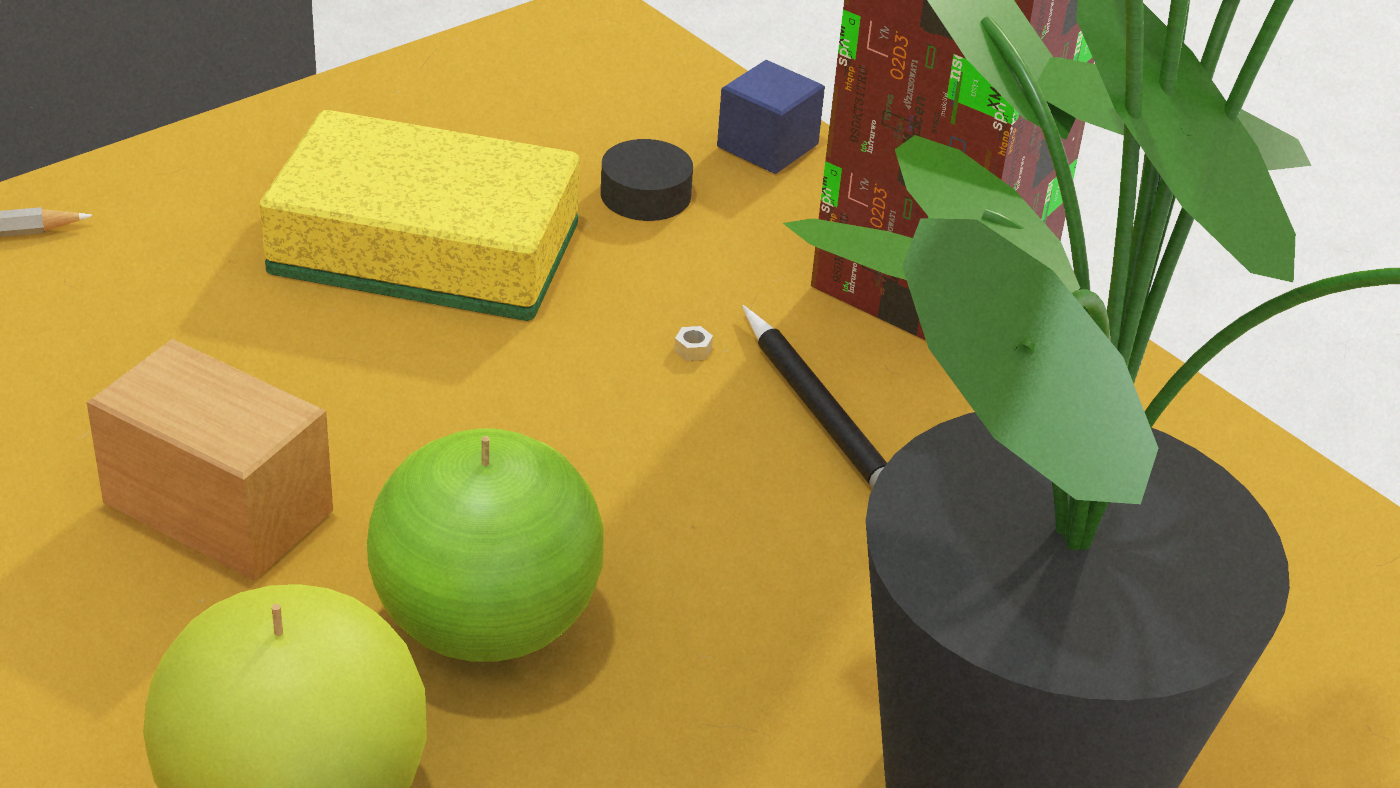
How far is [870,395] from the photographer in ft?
2.631

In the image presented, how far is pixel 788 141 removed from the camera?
908mm

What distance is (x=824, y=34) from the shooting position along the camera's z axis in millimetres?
2335

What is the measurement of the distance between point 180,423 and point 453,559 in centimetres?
11.7

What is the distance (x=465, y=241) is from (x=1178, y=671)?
356mm

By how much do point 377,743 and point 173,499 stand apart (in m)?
0.159

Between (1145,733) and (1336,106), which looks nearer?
(1145,733)

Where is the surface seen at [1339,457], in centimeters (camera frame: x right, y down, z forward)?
(55.5, 5.5, 183.0)

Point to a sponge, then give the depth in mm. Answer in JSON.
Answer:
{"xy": [422, 214], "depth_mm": 814}

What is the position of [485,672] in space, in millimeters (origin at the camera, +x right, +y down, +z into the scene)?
(-69, 90, 682)

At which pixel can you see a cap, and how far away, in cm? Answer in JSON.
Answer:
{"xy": [646, 179], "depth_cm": 87.7}

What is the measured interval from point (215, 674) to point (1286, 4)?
13.01 inches

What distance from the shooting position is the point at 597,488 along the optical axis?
753 millimetres

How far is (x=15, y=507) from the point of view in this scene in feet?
2.387

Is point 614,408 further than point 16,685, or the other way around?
point 614,408

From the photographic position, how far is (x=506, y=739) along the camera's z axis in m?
0.661

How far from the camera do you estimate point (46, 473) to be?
74.2 centimetres

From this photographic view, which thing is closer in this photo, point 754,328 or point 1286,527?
point 1286,527

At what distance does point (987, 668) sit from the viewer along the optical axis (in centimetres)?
55.1
